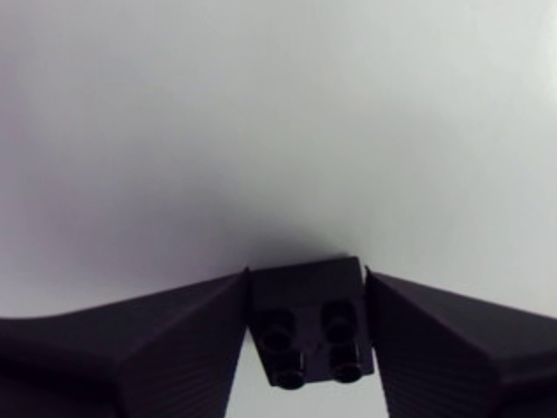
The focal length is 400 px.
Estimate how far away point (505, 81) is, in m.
0.097
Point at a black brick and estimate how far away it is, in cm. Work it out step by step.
Position in the image: (315, 331)
Edge pixels: (250, 331), (366, 317)
Size in pixels = √((366 - 250)² + (331 - 317)²) = 117 px
Actual size ≈ 3.1 cm
Depth = focal length × actual size / size in pixels = 400 × 3.1 / 117 = 10.6 cm
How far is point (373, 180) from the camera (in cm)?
10.7
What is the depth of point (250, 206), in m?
0.108
